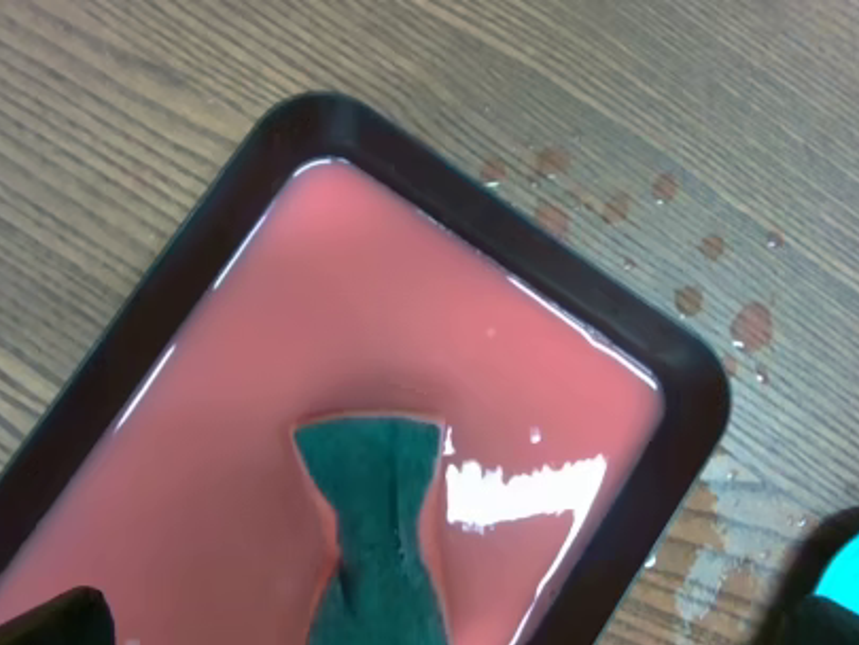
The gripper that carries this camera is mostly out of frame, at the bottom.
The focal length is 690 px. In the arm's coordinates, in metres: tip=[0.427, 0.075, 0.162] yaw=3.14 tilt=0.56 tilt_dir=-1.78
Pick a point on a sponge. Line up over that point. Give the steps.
Sponge: pixel (376, 546)
Spot straight below the gripper: (391, 523)
Gap right in the picture ≈ -0.005 m
Gap up in the picture ≈ -0.007 m
Picture right, in the arm's axes = (cos(yaw), sin(yaw)) = (cos(3.14), sin(3.14)) = (-1.000, 0.002)
Picture up, in the arm's axes = (-sin(yaw), cos(yaw)) = (-0.002, -1.000)
Move = gap right × picture right + gap up × picture up = -0.005 × (-1.000, 0.002) + (-0.007) × (-0.002, -1.000) = (0.005, 0.007) m
New position = tip + move = (0.427, 0.075) + (0.005, 0.007) = (0.432, 0.082) m
Distance to move = √(0.005² + 0.007²) = 0.009 m
Lined up to begin with (within 0.02 m)? 0.009 < 0.02, so yes
